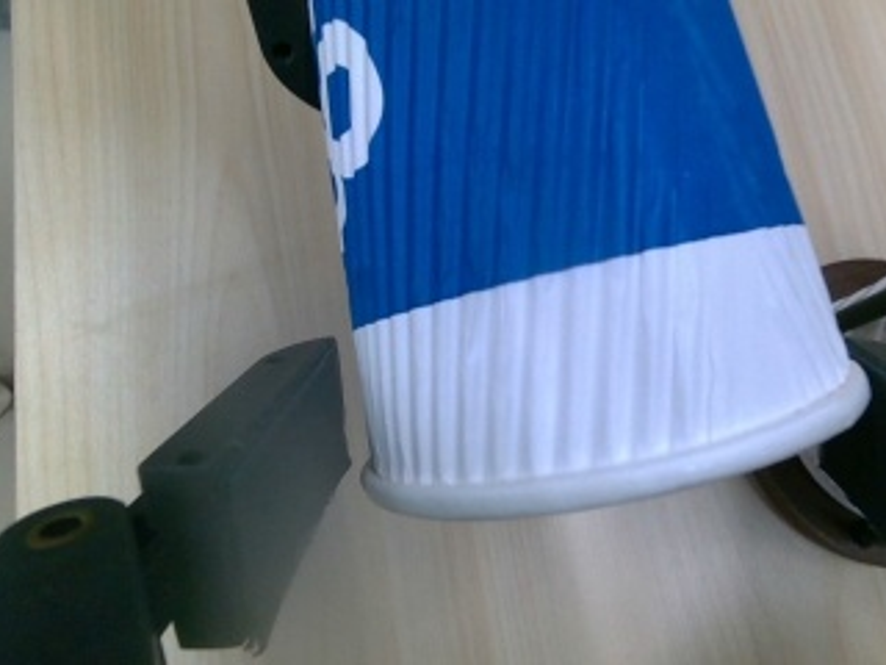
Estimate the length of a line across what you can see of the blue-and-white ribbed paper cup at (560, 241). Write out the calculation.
Physical span ≈ 5.7 cm
Opposite edges: (348, 266), (799, 215)
Apparent span = √((799 - 348)² + (266 - 215)²) = 454 px
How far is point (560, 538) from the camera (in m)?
0.195
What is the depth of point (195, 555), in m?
0.066
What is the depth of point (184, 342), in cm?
19.7
